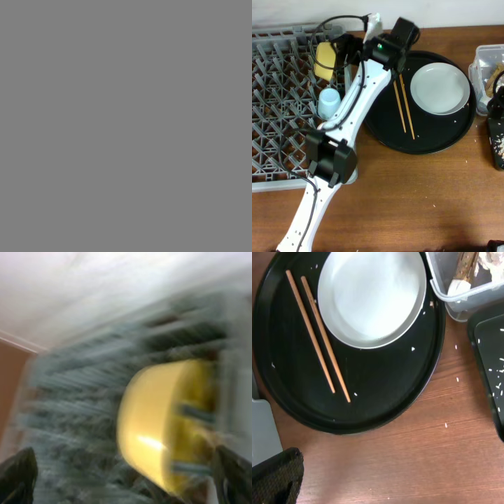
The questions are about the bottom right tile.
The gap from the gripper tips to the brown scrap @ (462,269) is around 29.1 centimetres.
